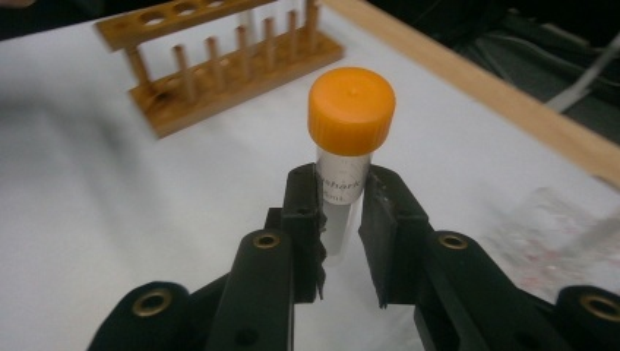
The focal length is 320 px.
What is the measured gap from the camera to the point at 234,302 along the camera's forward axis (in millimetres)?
54

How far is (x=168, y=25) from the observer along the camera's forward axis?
268 mm

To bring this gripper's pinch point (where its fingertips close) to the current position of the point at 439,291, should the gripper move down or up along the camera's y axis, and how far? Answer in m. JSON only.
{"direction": "down", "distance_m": 0.016}

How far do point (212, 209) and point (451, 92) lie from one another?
0.966ft

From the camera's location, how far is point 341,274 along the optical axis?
231 mm

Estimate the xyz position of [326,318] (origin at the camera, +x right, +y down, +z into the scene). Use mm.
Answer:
(12, 96, 213)

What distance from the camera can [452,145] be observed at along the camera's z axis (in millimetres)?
317

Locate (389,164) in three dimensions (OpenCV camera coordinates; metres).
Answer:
(0.075, -0.010, 0.298)

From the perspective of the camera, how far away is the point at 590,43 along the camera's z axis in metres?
1.67

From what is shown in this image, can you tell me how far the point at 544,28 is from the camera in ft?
5.84

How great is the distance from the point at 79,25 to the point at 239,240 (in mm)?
381

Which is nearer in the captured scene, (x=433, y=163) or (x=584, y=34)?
(x=433, y=163)

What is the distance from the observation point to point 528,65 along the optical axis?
1.55 m

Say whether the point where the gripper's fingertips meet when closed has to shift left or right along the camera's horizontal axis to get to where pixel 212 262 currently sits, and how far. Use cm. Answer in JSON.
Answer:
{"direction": "left", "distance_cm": 7.9}

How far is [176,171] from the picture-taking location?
0.28m

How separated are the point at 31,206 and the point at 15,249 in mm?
36

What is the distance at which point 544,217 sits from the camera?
18.9 cm

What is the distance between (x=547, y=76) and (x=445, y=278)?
1.88 meters

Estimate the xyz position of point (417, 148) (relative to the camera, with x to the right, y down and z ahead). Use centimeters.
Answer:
(10.6, -2.6, 31.1)

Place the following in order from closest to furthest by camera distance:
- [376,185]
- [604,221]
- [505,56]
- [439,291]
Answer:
[439,291] < [376,185] < [604,221] < [505,56]

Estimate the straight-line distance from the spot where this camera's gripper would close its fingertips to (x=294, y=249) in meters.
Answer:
0.04

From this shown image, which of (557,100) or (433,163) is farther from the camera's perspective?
(557,100)

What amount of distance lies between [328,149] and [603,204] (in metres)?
0.33

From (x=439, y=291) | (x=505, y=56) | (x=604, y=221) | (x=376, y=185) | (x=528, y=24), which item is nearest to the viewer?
(x=439, y=291)

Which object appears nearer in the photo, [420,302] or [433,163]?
[420,302]

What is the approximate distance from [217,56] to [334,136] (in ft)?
0.83

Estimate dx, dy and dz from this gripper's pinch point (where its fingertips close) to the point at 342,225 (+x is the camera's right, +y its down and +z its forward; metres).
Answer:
(0.004, 0.013, 0.010)
